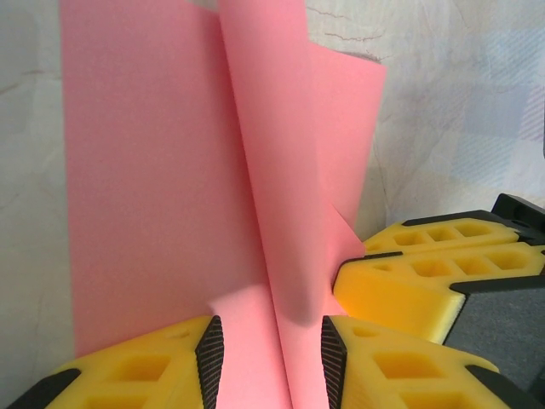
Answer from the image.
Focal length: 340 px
The gripper needs to line up with the paper at (193, 213); what side-to-side move does that take? Measure in cm.
-> Left by 1.8 cm
